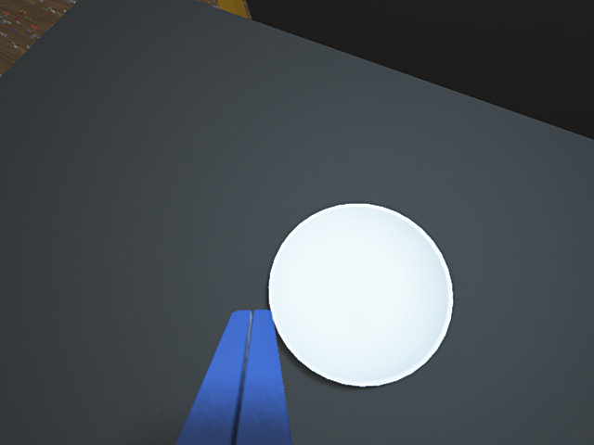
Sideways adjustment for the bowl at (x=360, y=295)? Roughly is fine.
7 centimetres right.
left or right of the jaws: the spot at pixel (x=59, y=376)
Left.
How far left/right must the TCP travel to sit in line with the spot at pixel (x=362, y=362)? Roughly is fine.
7 centimetres right.
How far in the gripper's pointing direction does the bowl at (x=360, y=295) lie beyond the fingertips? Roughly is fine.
About 12 centimetres.
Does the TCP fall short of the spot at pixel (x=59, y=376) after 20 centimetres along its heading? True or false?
False.
